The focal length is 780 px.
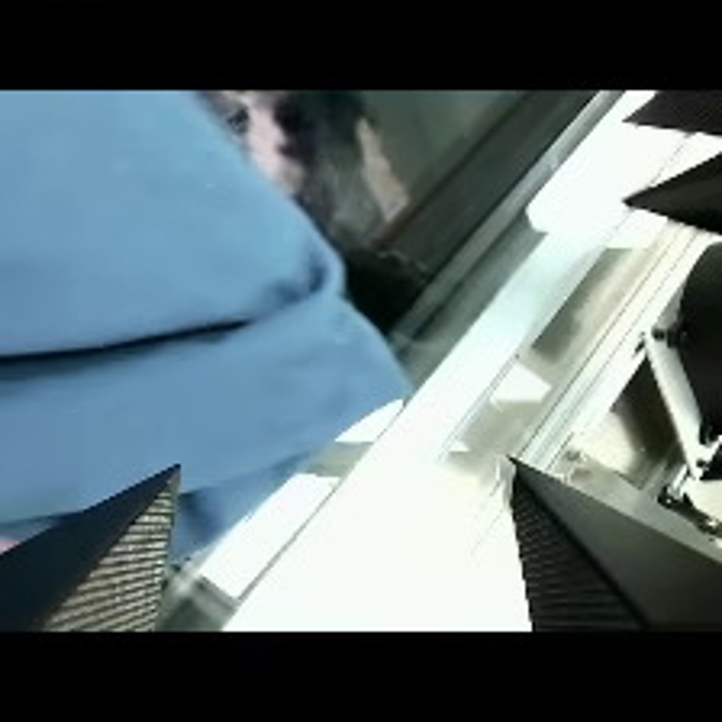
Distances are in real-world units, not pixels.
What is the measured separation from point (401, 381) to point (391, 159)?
116 millimetres

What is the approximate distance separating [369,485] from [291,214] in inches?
5.68

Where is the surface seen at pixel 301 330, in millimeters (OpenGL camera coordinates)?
(-17, 21, -373)

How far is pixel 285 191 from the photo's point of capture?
0.36 metres

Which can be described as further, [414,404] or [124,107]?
[414,404]

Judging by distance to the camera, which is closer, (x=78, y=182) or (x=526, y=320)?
(x=78, y=182)

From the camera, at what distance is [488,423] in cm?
45.5

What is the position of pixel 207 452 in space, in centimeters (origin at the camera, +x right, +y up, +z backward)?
(-5.9, -3.6, -35.3)

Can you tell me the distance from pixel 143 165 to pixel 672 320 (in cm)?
36.4

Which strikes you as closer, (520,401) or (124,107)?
(124,107)

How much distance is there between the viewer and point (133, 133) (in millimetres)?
308

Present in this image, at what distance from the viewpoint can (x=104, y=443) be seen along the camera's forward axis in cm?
32.4

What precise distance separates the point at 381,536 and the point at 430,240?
0.530 ft

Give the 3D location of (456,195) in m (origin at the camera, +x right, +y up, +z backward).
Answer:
(0.065, 0.099, -0.425)

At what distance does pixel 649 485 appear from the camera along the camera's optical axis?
0.55 m

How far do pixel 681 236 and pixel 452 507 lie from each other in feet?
0.86

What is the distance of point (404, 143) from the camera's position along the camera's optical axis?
39.7cm

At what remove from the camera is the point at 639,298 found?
20.18 inches

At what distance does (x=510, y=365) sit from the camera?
1.506 ft

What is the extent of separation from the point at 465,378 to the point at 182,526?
0.18 m

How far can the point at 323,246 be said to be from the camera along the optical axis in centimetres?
37.2
